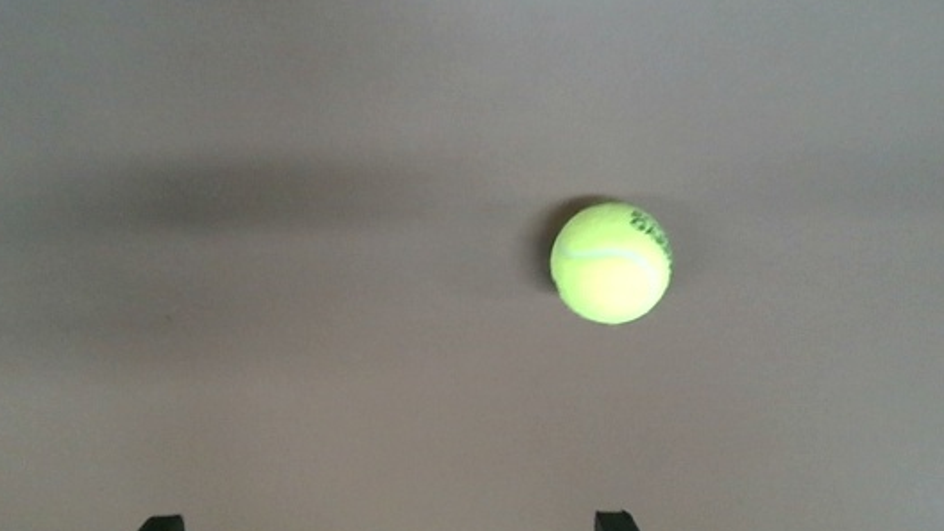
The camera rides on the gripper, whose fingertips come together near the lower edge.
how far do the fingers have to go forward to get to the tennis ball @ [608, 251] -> 8.3 inches along the approach axis.
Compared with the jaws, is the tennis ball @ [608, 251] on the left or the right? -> Right for the tennis ball @ [608, 251].
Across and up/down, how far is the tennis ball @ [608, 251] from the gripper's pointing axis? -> Shift 4.1 inches right and 1.9 inches up.
